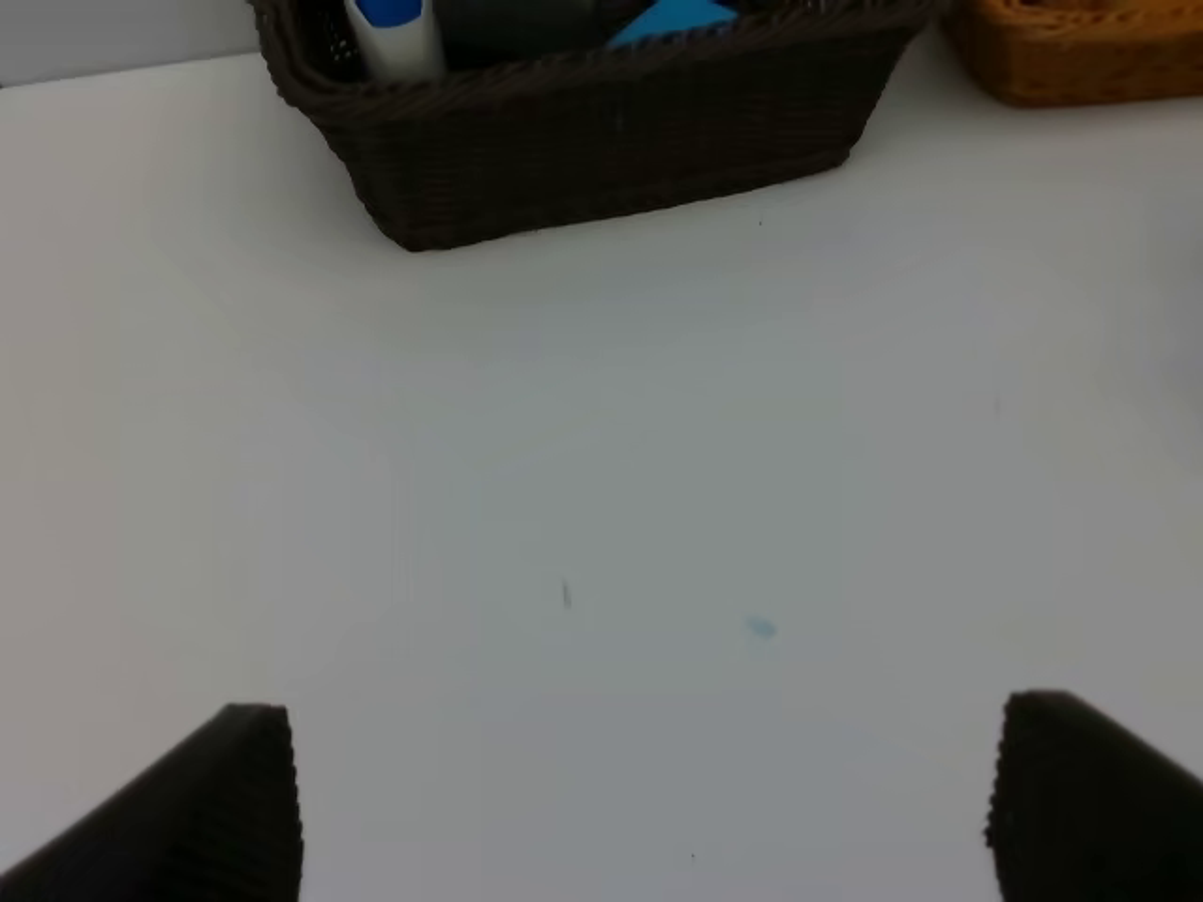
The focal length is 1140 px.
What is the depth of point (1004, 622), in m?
0.412
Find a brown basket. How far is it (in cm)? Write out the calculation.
Position in the image: (465, 158)
Edges: (316, 124), (863, 124)
Span in pixels = 863 - 316 = 547 px
True span: about 24.6 cm
Distance = focal length * true span / span in pixels = 1140 * 24.6 / 547 = 51.3 cm
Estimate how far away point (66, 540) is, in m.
0.426
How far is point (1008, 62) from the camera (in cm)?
55.9
